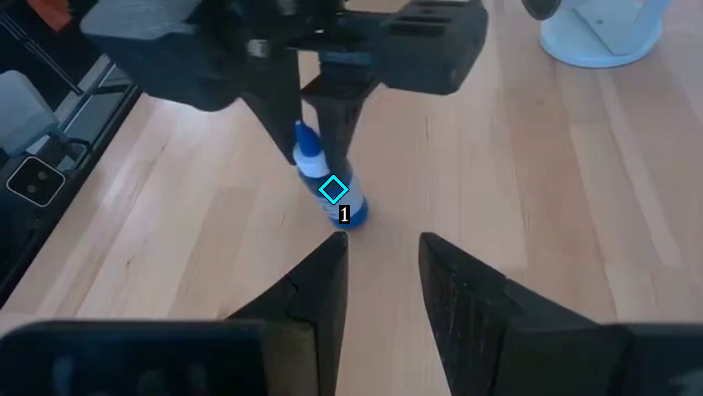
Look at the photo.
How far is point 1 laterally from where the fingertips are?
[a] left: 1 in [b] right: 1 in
a
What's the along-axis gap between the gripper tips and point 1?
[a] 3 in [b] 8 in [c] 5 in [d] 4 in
c
